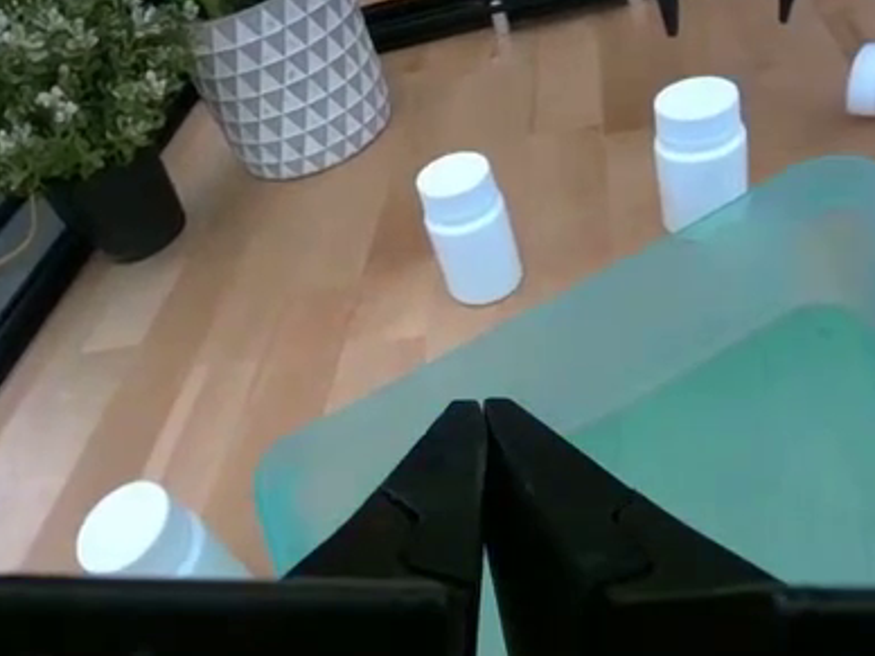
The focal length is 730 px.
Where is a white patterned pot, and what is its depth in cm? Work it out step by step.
Pixel: (287, 61)
Edge pixels: (258, 4), (347, 156)
Size in pixels = √((347 − 258)² + (156 − 4)²) = 176 px
Real size ≈ 11.7 cm
Depth = focal length × real size ÷ size in pixels = 730 × 11.7 ÷ 176 = 48.5 cm
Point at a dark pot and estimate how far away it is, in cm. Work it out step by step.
Pixel: (122, 208)
Edge pixels: (74, 229), (174, 194)
Size in pixels = √((174 − 74)² + (229 − 194)²) = 106 px
Real size ≈ 7.1 cm
Depth = focal length × real size ÷ size in pixels = 730 × 7.1 ÷ 106 = 48.9 cm
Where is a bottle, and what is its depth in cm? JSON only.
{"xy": [697, 104], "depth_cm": 31.8}
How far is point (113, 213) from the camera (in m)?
0.484
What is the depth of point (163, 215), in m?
0.508
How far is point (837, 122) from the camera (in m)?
0.388
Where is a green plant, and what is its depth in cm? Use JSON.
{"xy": [32, 61], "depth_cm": 38.1}
